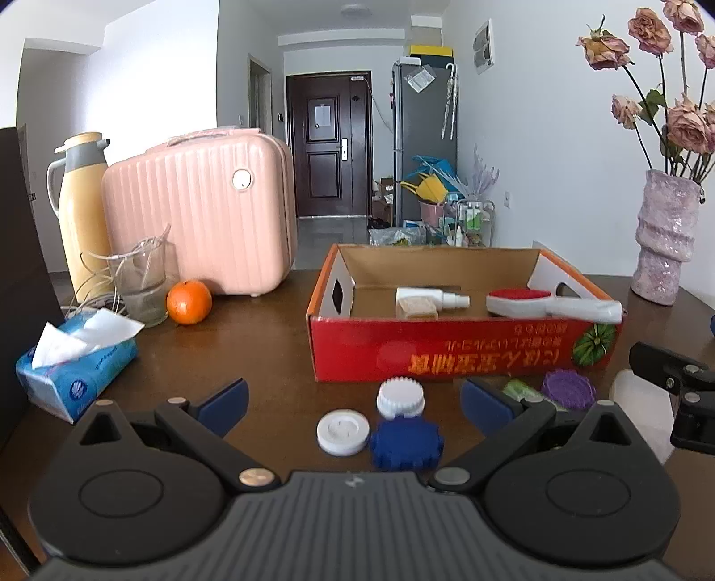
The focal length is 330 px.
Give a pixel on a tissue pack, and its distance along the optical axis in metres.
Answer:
(73, 366), 0.234 metres

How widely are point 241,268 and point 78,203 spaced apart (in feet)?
1.115

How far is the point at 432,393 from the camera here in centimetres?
28.8

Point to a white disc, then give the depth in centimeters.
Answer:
(342, 432), 23.9 centimeters

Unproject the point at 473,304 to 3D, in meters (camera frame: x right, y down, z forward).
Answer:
(0.166, 0.008, 0.451)

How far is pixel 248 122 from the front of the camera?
9.603 ft

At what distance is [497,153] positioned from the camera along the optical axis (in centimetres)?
177.7

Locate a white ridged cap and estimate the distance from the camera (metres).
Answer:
(401, 397), 0.264 metres

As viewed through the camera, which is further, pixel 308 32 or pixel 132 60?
pixel 308 32

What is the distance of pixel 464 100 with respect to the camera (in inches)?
90.01

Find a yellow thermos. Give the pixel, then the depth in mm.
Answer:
(82, 210), 416 mm

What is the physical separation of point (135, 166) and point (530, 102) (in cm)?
162.6

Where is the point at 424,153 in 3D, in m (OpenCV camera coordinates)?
(0.610, -1.286, 2.731)

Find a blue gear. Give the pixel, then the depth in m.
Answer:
[406, 445], 0.216 m

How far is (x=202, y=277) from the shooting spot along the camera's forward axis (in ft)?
1.500

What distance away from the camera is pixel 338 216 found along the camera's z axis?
15.391ft

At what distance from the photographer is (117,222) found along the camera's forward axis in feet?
1.352

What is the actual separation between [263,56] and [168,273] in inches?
151.04

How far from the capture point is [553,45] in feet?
2.952

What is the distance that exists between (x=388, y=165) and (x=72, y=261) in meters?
4.382

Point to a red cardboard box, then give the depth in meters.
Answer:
(447, 348), 0.283 meters

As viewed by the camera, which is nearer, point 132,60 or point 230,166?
point 230,166

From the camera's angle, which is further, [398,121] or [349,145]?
[349,145]
